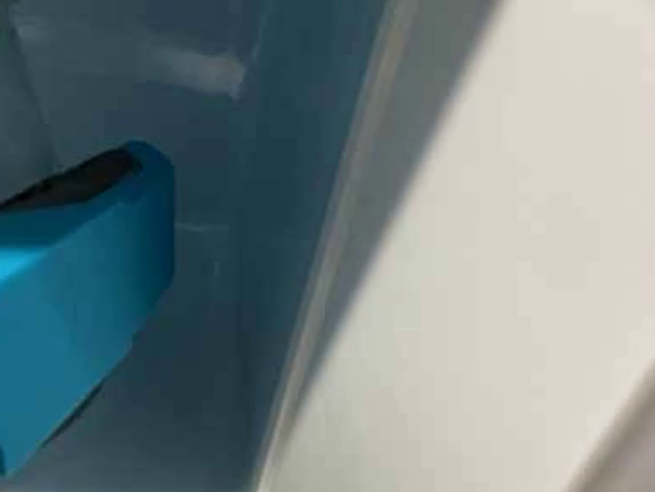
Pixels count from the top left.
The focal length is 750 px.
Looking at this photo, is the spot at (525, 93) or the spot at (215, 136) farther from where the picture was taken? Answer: The spot at (215, 136).
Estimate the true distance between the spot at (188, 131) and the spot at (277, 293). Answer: 10.2 centimetres.
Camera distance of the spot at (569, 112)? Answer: 7.0 centimetres.
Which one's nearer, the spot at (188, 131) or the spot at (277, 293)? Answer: The spot at (277, 293).
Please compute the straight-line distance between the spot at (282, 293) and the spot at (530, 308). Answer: 10.7 centimetres.
